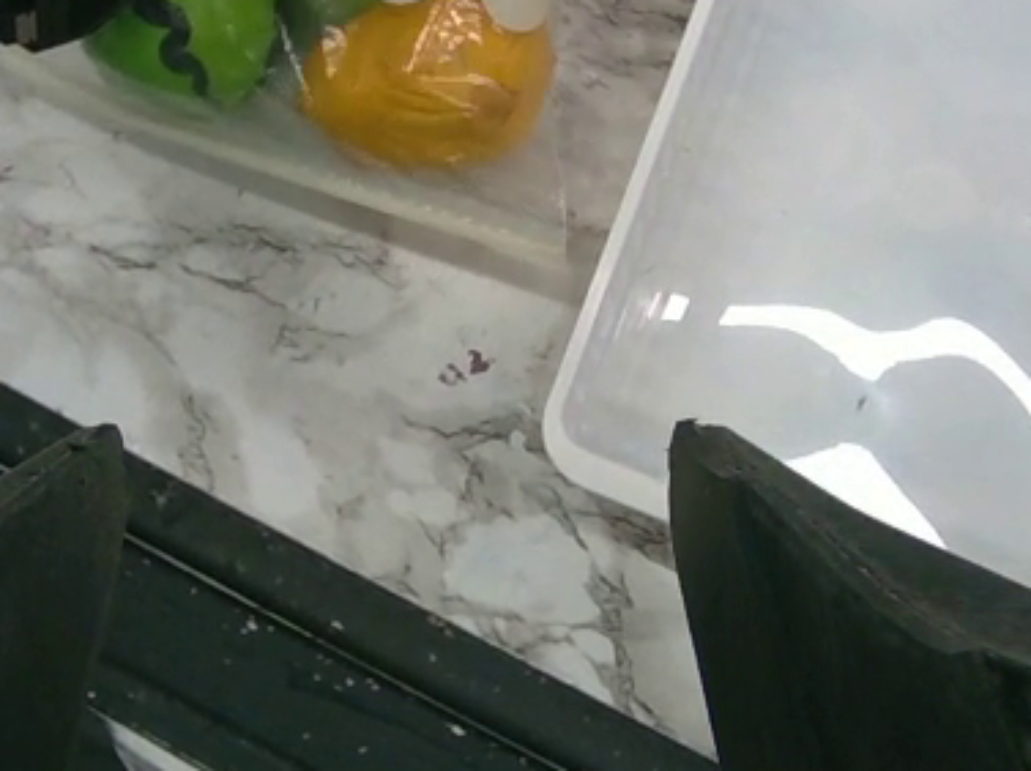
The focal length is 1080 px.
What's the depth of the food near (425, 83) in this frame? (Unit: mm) 367
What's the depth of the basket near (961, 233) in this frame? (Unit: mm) 398
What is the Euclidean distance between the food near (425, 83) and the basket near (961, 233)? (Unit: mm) 208
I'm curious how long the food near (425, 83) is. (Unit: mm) 87
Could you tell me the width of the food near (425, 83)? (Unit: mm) 60
